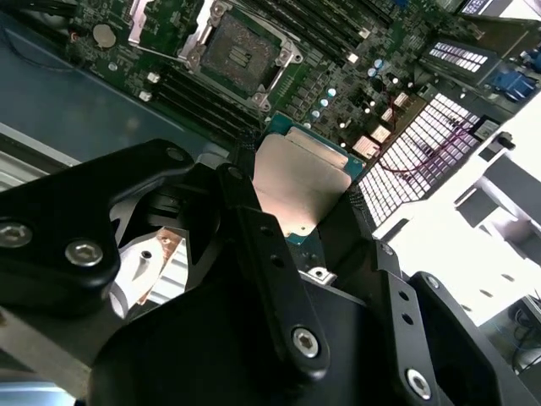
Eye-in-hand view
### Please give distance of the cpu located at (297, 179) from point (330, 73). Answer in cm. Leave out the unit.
21.8

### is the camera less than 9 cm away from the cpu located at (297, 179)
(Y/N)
N

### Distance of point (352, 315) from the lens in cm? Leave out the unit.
8.5

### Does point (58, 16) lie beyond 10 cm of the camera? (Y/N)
Y

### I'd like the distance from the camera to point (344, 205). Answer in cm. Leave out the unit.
14.3

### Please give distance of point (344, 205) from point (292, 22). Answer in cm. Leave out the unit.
22.5

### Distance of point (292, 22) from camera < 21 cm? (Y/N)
N

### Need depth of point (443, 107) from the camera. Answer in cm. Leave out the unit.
27.9

